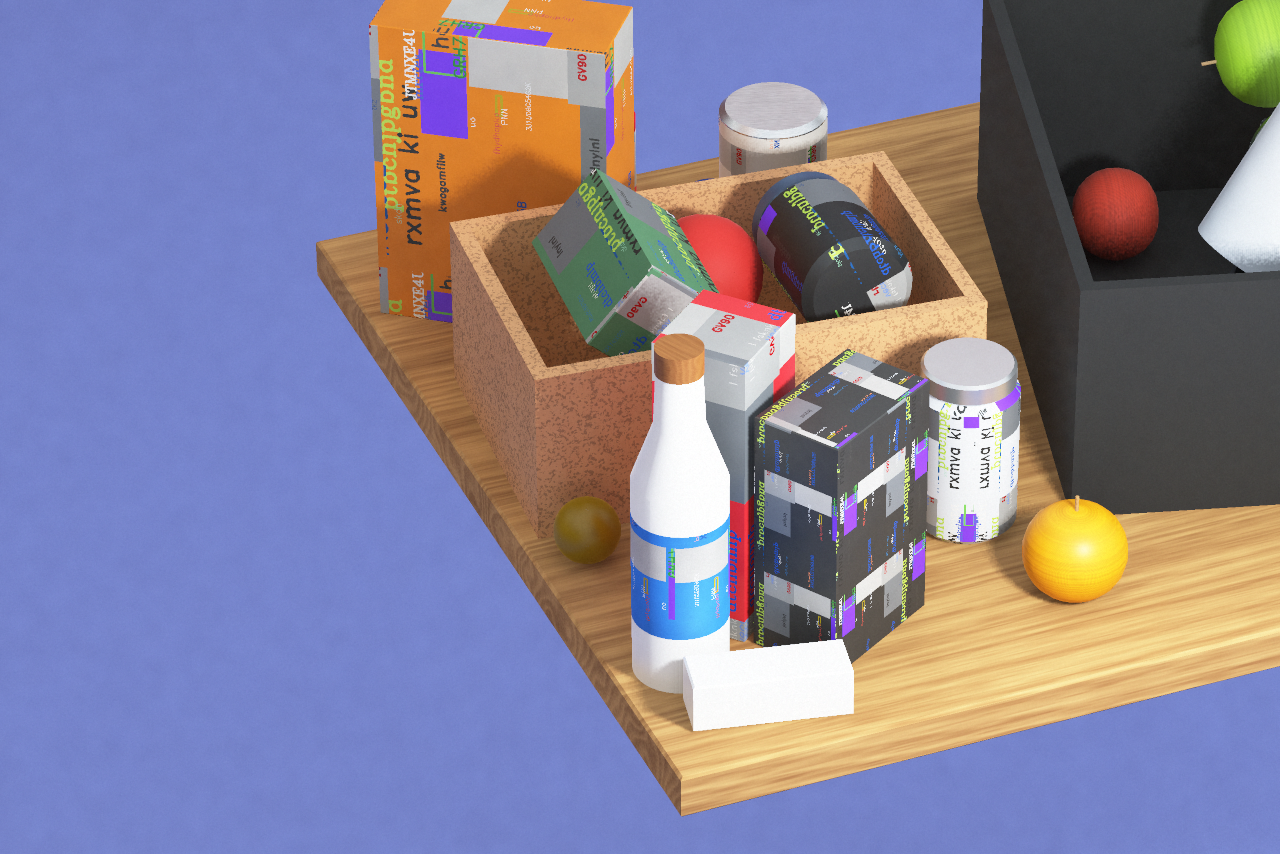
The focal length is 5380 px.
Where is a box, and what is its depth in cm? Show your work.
Position in the image: (841, 506)
Endpoints: (836, 639), (843, 351)
Size in pixels = sqrt((843 - 836)^2 + (639 - 351)^2) = 288 px
Physical size ≈ 17.5 cm
Depth = focal length * physical size / size in pixels = 5380 * 17.5 / 288 = 326.9 cm
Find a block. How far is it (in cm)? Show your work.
Position in the image: (768, 685)
Endpoints: (683, 694), (853, 675)
Size in pixels = sqrt((853 - 683)^2 + (694 - 675)^2) = 171 px
Physical size ≈ 10.3 cm
Depth = focal length * physical size / size in pixels = 5380 * 10.3 / 171 = 324.1 cm
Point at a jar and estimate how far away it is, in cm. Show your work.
Position in the image: (828, 249)
Endpoints: (782, 288), (875, 218)
Size in pixels = sqrt((875 - 782)^2 + (288 - 218)^2) = 116 px
Physical size ≈ 7.5 cm
Depth = focal length * physical size / size in pixels = 5380 * 7.5 / 116 = 347.8 cm
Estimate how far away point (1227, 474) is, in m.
3.424
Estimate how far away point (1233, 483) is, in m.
3.428
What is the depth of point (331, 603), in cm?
486.6
